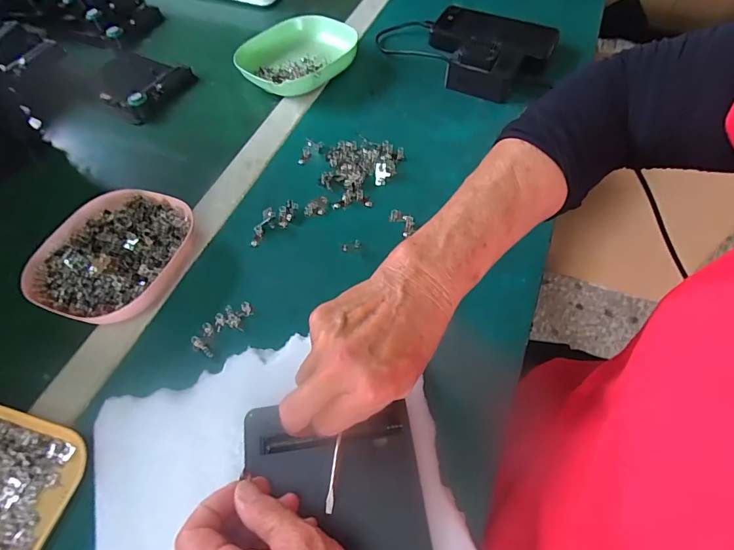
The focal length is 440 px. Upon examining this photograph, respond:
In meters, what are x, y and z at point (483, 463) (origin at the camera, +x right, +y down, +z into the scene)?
(0.101, 0.163, 0.379)

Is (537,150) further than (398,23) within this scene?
No

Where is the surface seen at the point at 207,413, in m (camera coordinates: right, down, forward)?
(-0.118, 0.102, 0.323)

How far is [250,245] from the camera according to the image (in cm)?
41.7

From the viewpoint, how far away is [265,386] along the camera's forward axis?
33.1 centimetres

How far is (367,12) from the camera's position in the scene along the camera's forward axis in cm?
63.9

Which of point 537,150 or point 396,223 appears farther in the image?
point 396,223

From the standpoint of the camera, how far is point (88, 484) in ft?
0.988

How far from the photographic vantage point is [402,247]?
11.36 inches

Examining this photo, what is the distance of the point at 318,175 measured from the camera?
1.502ft

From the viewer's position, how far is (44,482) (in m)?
0.302

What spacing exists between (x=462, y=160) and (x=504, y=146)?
18.3 cm

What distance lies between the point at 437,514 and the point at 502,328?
0.581ft

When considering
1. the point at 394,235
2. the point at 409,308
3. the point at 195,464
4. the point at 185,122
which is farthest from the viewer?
the point at 185,122

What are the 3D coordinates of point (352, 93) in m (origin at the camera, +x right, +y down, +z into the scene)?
(-0.018, -0.221, 0.532)

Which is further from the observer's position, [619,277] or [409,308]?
[619,277]

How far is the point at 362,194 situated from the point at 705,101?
0.278 metres

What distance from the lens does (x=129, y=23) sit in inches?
23.99

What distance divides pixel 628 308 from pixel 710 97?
1056mm

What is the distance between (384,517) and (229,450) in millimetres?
117

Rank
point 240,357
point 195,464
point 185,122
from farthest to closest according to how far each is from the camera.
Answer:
point 185,122, point 240,357, point 195,464

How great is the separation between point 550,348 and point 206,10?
70.1 cm

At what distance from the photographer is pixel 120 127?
51.5 centimetres
